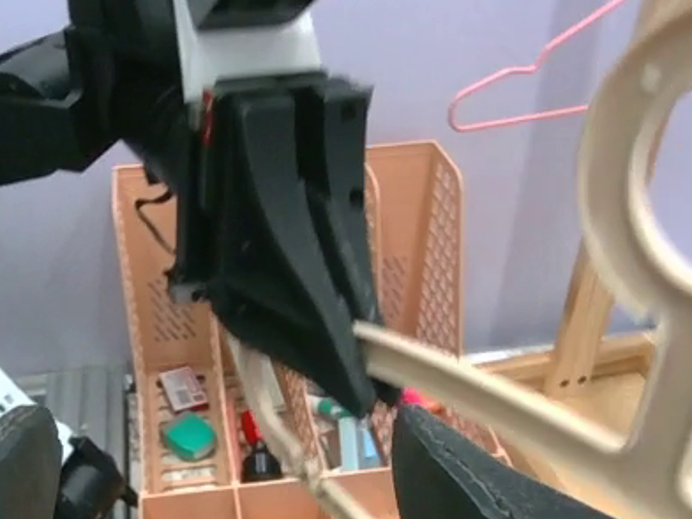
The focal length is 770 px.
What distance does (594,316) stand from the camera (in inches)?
32.35

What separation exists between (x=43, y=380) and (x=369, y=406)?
27.46 inches

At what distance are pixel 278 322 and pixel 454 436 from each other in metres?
0.184

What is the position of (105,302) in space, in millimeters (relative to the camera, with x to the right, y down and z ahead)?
(-277, 49, 849)

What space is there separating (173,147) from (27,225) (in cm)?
54.1

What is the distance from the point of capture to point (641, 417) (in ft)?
0.651

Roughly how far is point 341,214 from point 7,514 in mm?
205

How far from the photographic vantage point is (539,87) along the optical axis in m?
0.833

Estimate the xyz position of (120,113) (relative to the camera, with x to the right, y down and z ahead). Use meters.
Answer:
(-0.110, -0.070, 0.368)

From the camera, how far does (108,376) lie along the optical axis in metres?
0.879

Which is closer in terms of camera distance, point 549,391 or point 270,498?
point 270,498

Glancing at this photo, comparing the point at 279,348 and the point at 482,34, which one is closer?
the point at 279,348

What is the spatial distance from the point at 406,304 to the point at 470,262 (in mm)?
97

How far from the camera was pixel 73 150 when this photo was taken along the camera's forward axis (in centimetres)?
37.4

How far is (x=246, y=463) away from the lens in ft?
2.436

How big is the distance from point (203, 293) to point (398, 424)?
19.4cm

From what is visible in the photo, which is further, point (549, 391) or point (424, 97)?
point (549, 391)

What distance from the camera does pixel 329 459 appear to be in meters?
0.757

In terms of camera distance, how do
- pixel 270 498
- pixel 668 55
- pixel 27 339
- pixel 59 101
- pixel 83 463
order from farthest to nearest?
1. pixel 27 339
2. pixel 270 498
3. pixel 83 463
4. pixel 59 101
5. pixel 668 55

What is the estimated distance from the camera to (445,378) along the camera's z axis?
250 millimetres

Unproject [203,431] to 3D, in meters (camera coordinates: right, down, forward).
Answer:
(-0.151, 0.182, 0.786)

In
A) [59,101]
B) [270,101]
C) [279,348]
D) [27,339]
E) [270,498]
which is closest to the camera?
[270,101]

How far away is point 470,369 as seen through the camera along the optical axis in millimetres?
245
